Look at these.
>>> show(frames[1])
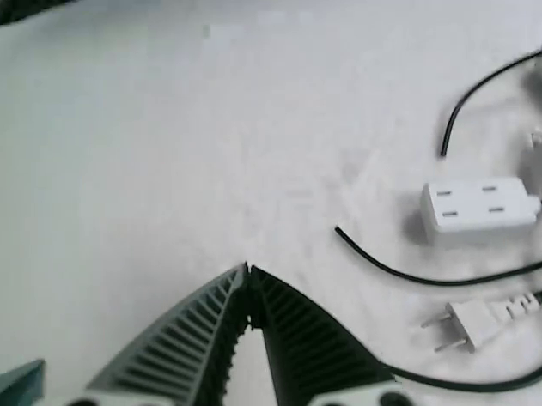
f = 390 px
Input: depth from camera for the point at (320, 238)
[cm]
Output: around 20.9 centimeters
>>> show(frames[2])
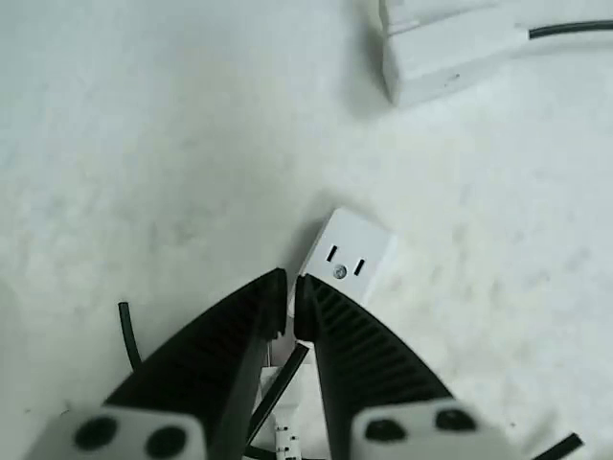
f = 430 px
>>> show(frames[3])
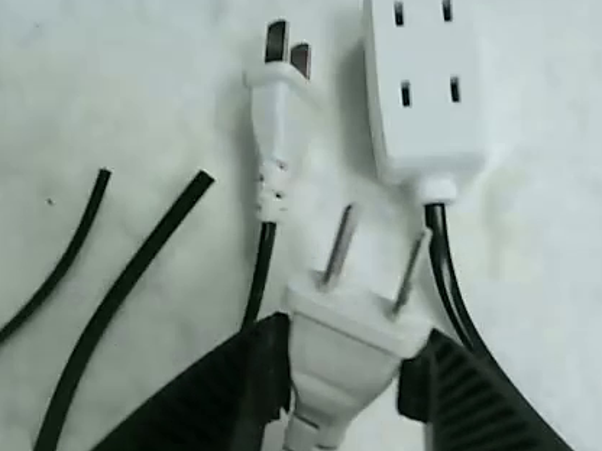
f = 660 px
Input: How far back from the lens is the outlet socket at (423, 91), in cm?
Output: around 15.9 centimeters
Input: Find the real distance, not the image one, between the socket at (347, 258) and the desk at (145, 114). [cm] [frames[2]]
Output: around 13.3 centimeters
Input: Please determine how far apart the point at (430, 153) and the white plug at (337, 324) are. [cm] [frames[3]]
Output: around 5.5 centimeters
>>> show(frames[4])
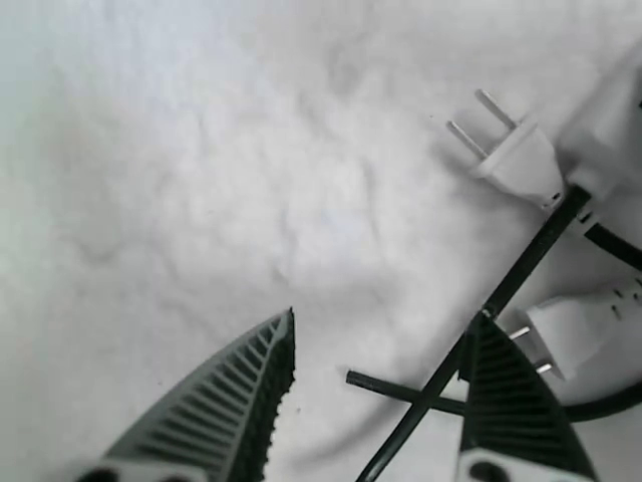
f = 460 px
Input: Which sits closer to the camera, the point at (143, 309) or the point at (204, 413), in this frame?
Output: the point at (204, 413)
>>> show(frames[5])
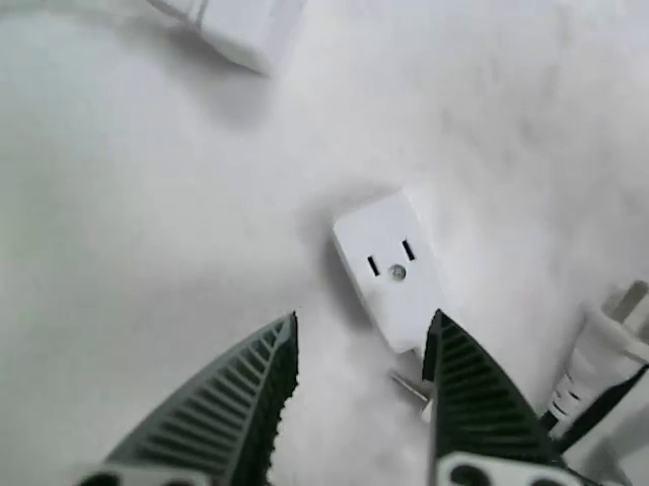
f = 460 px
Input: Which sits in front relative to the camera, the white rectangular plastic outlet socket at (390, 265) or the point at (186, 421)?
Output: the point at (186, 421)
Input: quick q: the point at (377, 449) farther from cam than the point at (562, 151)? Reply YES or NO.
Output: YES
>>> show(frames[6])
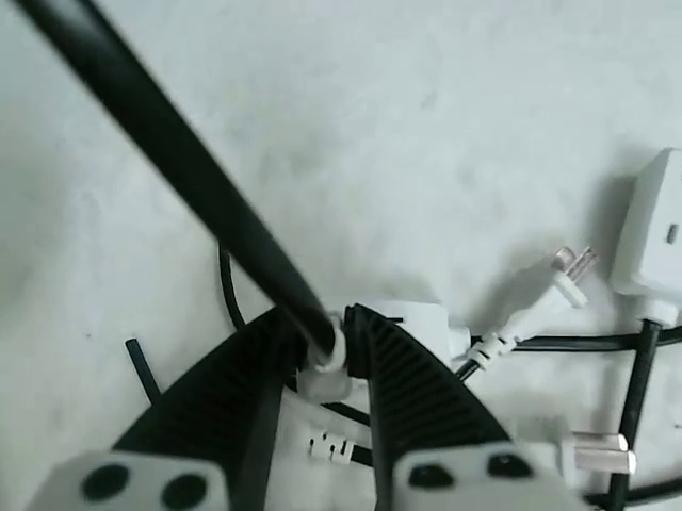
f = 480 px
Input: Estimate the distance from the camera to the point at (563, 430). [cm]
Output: around 15.9 centimeters
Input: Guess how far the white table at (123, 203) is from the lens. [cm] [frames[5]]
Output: around 14.9 centimeters
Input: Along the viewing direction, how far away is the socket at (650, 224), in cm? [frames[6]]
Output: around 15.9 centimeters
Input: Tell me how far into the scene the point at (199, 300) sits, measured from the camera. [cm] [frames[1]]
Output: around 10.4 centimeters
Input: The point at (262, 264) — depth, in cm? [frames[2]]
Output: around 20.4 centimeters
